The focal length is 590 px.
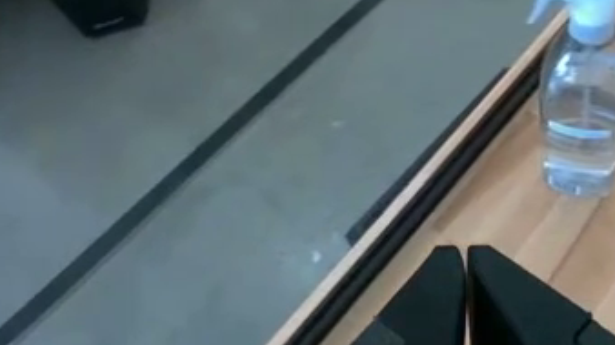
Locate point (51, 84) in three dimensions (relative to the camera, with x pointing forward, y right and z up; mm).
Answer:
(2401, -941, 332)

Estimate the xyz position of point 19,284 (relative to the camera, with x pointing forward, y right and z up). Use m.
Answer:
(1.923, -0.842, -0.333)

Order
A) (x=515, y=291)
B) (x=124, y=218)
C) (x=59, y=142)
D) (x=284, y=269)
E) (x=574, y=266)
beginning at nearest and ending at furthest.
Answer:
(x=515, y=291), (x=574, y=266), (x=284, y=269), (x=124, y=218), (x=59, y=142)

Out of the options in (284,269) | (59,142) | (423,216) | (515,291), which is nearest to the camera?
(515,291)

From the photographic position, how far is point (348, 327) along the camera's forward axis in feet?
1.84

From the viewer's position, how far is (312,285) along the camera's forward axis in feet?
5.16

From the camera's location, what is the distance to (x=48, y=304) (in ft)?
6.04

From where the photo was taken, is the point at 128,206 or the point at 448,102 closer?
the point at 448,102

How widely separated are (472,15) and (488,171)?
1463mm

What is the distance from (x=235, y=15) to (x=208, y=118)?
0.49 metres

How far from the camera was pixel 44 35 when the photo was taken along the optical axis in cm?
259.1

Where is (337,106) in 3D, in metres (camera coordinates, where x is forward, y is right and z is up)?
(1.883, 0.101, 0.211)

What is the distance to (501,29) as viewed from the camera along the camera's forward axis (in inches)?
72.32

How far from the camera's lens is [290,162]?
1.82m

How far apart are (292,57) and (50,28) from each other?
3.732 feet

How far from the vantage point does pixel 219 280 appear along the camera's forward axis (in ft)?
5.52

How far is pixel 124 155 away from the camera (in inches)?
81.41

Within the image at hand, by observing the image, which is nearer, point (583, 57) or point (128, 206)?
point (583, 57)

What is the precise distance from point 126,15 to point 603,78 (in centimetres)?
221.4

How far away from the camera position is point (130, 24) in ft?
7.93

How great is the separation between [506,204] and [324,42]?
1.57 m

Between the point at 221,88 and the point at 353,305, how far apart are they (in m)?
1.62

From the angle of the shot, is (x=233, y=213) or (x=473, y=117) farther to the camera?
(x=233, y=213)
